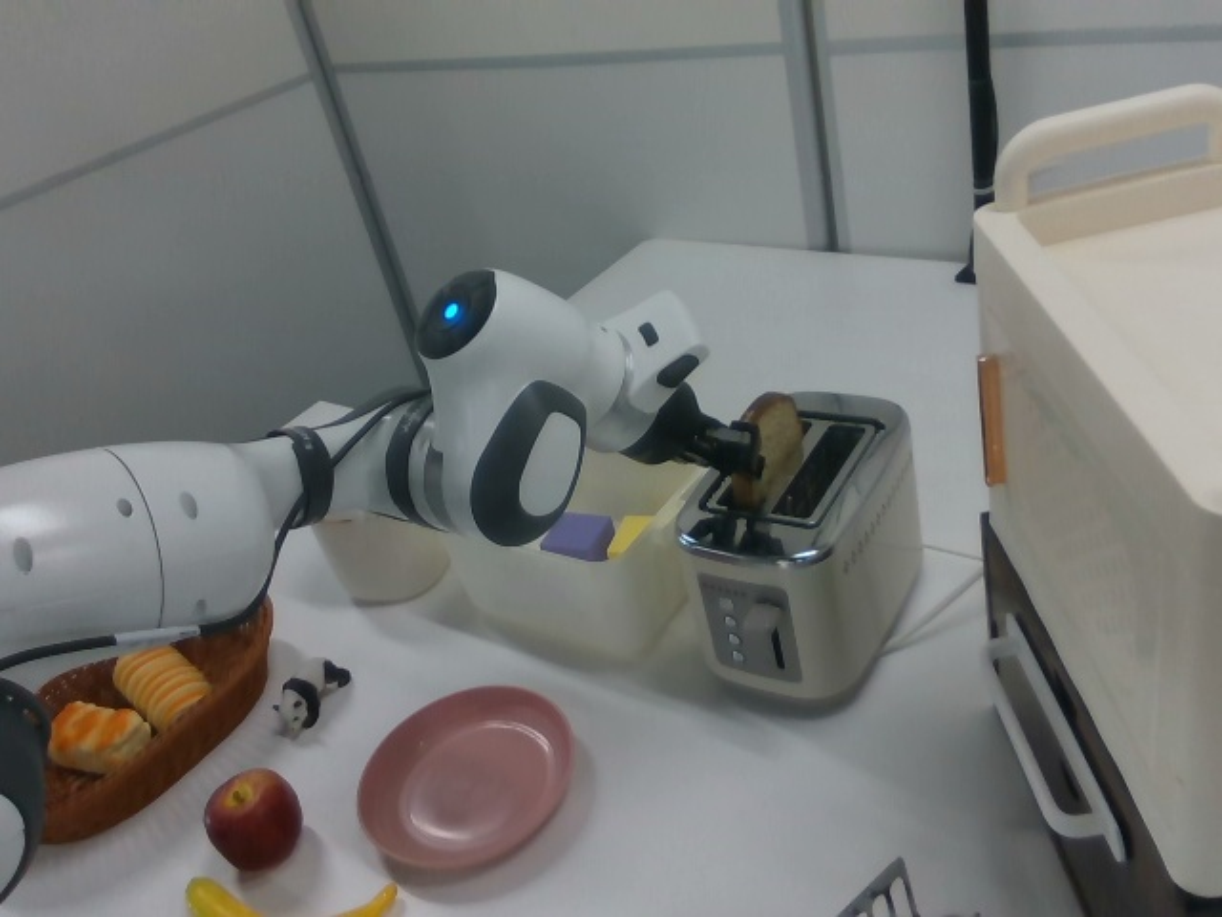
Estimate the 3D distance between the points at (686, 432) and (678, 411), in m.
0.020
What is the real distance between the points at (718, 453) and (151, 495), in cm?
48.9
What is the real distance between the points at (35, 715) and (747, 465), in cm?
57.1
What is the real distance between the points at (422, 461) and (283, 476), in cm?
9.1
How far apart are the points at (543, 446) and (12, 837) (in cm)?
37.4
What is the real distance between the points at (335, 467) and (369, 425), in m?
0.043
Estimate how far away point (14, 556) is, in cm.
54.0
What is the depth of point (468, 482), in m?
0.749
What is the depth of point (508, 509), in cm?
75.3
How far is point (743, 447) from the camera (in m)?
0.906
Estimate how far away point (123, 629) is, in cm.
58.1
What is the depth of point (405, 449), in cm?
79.2
